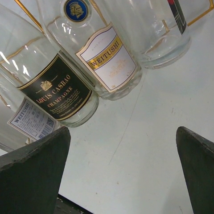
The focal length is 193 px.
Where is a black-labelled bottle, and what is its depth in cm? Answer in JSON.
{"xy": [57, 89], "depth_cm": 27.0}
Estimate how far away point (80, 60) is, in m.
0.255
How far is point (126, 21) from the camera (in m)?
0.276
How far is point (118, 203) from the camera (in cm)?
34.6
